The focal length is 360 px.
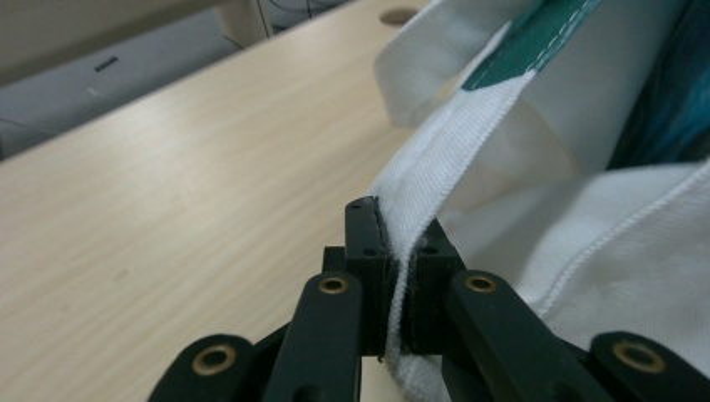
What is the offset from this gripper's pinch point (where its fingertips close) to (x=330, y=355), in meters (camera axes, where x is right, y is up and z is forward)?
(-0.013, -0.016, -0.059)

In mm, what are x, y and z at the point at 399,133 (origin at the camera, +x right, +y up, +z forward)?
(35, 55, 292)

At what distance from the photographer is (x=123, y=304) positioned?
22.2 centimetres

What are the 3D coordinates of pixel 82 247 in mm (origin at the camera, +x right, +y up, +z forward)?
(-195, -33, 259)

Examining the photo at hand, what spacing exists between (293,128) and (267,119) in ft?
0.108

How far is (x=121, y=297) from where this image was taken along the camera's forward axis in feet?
0.741

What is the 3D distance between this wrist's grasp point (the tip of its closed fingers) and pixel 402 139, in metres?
0.184

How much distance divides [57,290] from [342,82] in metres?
0.280

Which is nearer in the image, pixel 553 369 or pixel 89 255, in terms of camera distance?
pixel 553 369

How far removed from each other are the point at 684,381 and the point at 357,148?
0.250m

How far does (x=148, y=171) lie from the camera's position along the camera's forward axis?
1.008 ft

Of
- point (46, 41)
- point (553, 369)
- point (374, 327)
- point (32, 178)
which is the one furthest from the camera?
point (46, 41)

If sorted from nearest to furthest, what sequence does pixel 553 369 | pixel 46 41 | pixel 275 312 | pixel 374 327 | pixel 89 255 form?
pixel 553 369, pixel 374 327, pixel 275 312, pixel 89 255, pixel 46 41

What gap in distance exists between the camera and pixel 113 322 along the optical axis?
21.4 cm

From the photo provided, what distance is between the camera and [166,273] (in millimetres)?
233

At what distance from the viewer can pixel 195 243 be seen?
24.6 cm

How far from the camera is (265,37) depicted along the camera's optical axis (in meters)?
1.562

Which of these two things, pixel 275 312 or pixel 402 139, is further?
pixel 402 139

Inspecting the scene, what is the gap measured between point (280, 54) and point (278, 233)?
0.853ft

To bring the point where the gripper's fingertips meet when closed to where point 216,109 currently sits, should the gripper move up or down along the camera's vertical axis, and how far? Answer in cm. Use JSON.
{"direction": "up", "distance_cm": 9.8}

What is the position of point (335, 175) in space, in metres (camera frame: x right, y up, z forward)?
(-0.015, 0.020, 0.271)

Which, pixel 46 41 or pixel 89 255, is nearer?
pixel 89 255

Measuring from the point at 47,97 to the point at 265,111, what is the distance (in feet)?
4.151

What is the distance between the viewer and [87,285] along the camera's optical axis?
23.5 centimetres

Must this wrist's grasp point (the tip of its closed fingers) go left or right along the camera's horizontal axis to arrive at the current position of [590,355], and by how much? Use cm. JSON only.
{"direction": "right", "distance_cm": 2.8}

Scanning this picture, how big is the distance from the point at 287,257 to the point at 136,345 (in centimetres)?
9.6

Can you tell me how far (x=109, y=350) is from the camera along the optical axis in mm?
202
